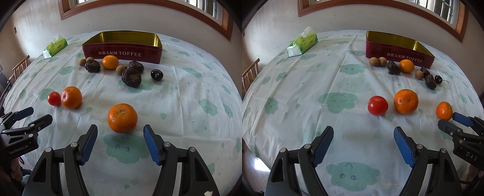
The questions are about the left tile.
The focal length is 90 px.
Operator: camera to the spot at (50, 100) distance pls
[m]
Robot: Approximately 0.150m.
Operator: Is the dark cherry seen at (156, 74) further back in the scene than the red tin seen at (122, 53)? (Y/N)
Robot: N
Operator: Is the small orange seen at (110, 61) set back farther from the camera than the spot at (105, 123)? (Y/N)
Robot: Y
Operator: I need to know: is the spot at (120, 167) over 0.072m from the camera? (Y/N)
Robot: Y
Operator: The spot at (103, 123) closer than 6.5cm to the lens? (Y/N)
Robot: N
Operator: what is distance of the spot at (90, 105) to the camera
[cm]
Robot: Around 16.3cm.
